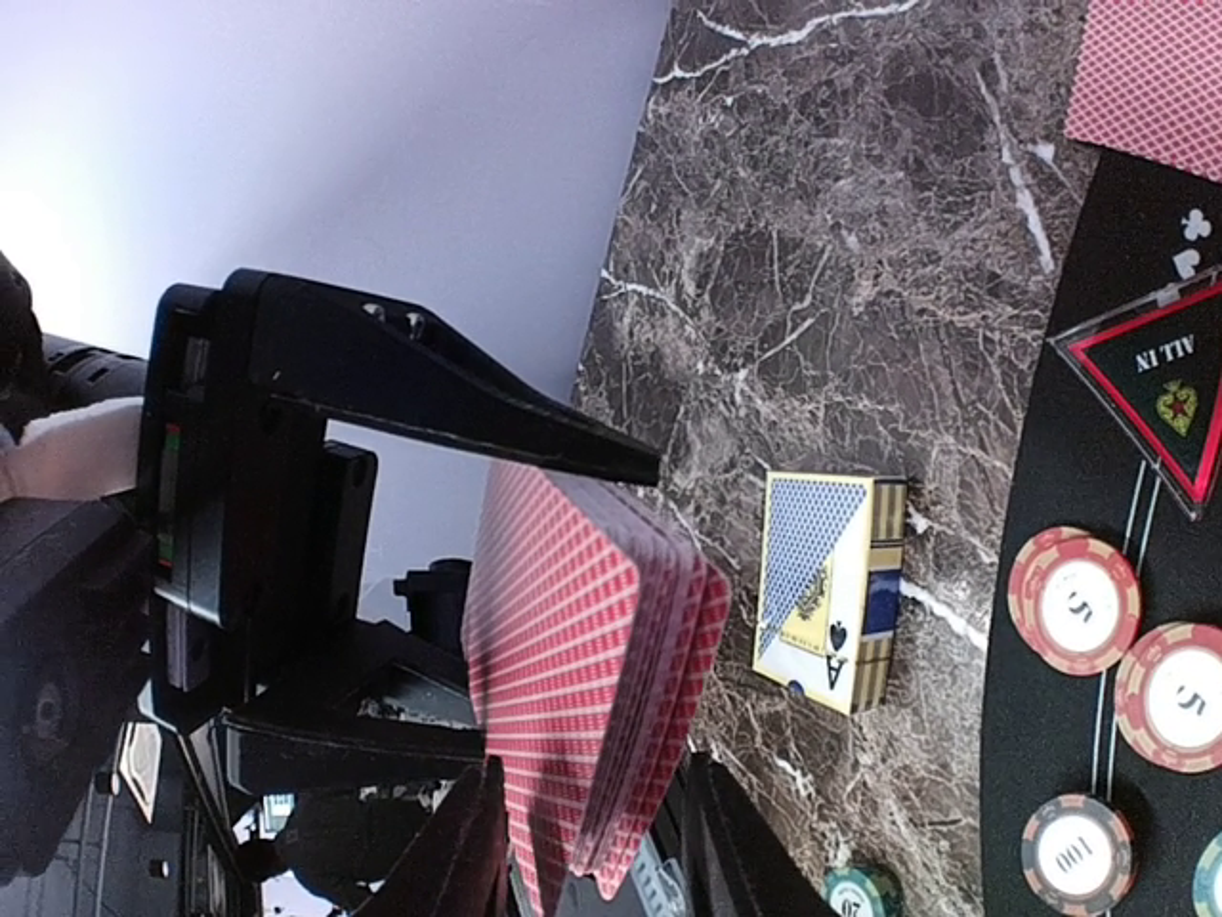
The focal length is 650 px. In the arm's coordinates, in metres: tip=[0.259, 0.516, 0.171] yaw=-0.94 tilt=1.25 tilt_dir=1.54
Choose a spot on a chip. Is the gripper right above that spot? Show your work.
Chip: pixel (1079, 870)
Going straight down, the gripper lands at: (595, 792)
Offset right in the image: about 0.013 m
Offset up in the image: about -0.060 m
Image right, in the arm's axes = (cos(yaw), sin(yaw)) = (cos(-0.94), sin(-0.94)) = (0.590, -0.808)
Image up, in the arm's axes = (-sin(yaw), cos(yaw)) = (0.808, 0.590)
Move = offset right * image right + offset up * image up = 0.013 * (0.590, -0.808) + (-0.060) * (0.808, 0.590) = (-0.041, -0.046) m
New position = tip + move = (0.259, 0.516) + (-0.041, -0.046) = (0.218, 0.470) m
Length of the move = sqrt((-0.041)^2 + (-0.046)^2) = 0.062 m
Lined up (within 0.02 m)? 0.062 >= 0.02, so no
